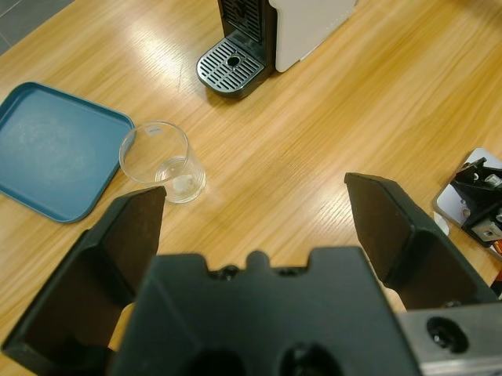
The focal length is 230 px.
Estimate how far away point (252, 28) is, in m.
0.292
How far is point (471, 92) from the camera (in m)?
0.335
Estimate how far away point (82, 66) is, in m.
0.375
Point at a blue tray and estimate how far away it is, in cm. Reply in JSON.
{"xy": [61, 140], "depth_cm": 33.6}
